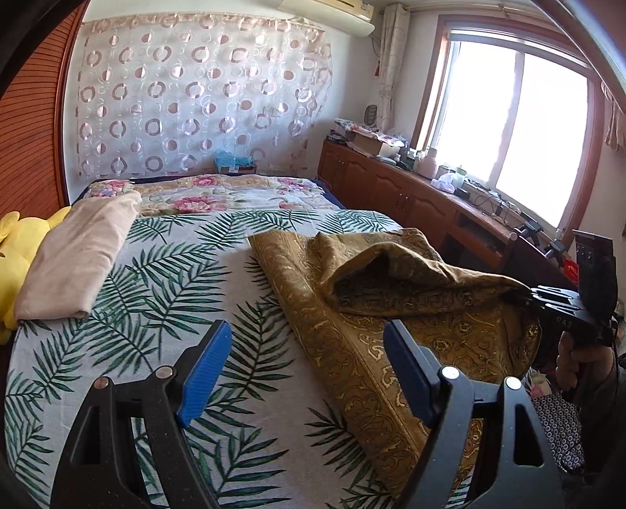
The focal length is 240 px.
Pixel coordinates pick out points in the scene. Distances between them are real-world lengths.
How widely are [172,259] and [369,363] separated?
9.86 inches

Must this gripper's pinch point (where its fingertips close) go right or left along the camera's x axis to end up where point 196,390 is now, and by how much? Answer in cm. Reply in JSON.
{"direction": "left", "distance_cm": 3.9}

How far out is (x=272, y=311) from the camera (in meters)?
0.241

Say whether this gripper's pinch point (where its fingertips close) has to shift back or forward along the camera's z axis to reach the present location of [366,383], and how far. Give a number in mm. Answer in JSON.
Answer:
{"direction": "forward", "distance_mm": 25}

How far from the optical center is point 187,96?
4.443ft

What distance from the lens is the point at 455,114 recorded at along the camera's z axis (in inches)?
54.68

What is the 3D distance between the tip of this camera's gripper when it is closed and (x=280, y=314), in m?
0.114

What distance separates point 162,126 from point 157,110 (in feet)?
0.489

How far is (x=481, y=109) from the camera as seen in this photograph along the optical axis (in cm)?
117.2

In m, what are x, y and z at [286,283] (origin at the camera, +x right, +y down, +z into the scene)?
(-0.020, 0.021, 0.245)

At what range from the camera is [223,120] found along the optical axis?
161.5 cm

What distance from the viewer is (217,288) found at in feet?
0.816

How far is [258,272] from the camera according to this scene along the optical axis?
286 mm

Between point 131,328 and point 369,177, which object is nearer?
point 131,328

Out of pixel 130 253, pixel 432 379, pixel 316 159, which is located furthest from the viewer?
pixel 316 159

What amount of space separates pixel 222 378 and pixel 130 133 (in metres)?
2.028

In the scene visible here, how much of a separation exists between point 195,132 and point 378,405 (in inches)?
80.57

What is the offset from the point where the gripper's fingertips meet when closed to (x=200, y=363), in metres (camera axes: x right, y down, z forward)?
(-0.040, 0.003, -0.052)

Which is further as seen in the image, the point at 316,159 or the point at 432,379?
the point at 316,159

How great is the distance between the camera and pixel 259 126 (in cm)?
178.0

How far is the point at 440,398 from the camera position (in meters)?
0.062

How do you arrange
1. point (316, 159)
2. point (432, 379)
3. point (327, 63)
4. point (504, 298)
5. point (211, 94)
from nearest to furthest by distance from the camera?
point (432, 379), point (504, 298), point (211, 94), point (327, 63), point (316, 159)

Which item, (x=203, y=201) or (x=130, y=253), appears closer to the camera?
(x=130, y=253)

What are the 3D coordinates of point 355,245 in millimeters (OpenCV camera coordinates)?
(74, -27, 369)

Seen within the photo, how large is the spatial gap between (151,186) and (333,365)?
132.1cm

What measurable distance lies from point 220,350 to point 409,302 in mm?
195

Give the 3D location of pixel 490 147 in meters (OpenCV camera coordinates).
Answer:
(1.321, -0.835, 1.214)
